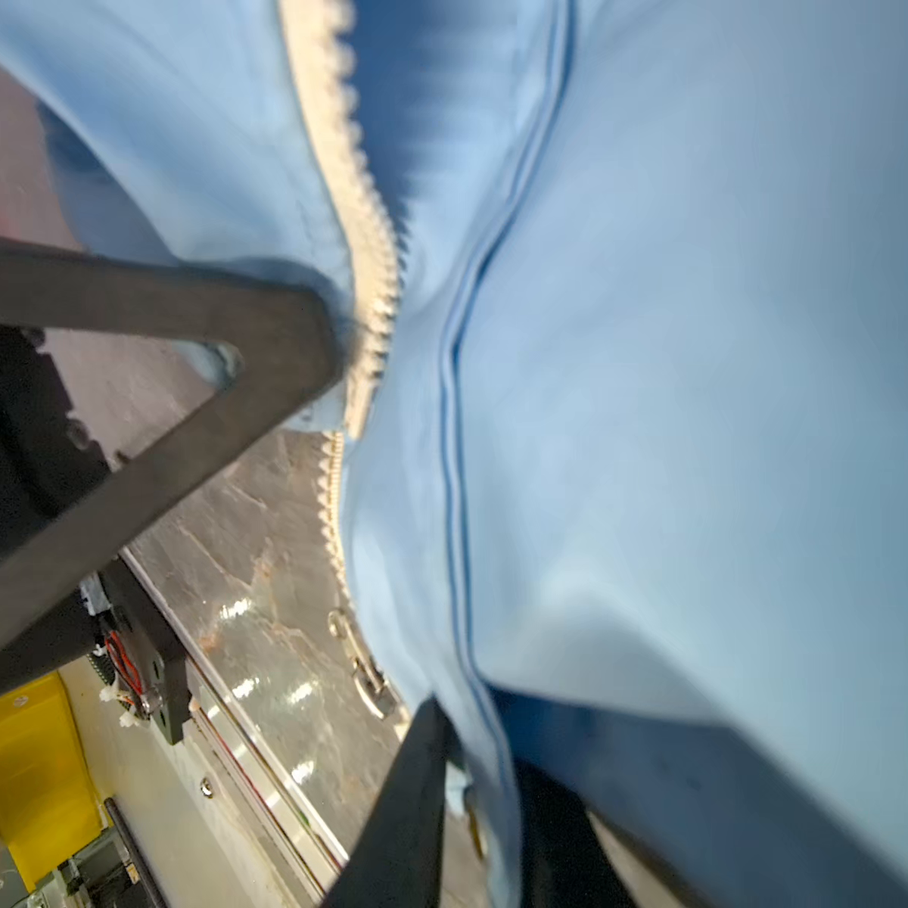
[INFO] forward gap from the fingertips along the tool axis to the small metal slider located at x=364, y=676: 3 cm
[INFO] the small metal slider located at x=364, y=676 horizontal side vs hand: Left
